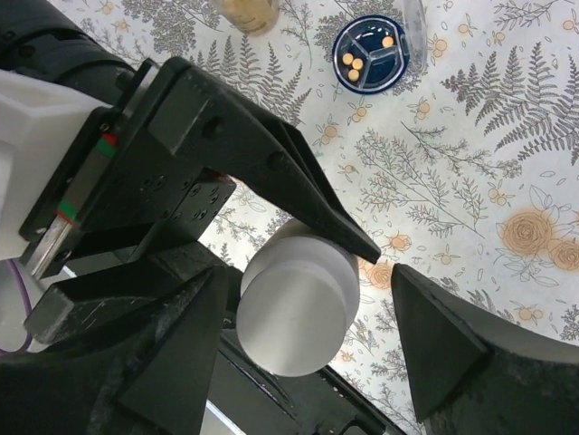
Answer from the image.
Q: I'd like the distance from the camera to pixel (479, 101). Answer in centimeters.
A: 36.0 cm
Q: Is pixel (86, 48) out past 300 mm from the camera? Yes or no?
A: no
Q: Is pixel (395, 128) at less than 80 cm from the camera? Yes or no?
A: yes
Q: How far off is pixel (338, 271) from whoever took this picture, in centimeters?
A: 14.8 cm
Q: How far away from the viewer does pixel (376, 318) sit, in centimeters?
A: 40.3 cm
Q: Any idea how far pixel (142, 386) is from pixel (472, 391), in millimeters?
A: 63 mm
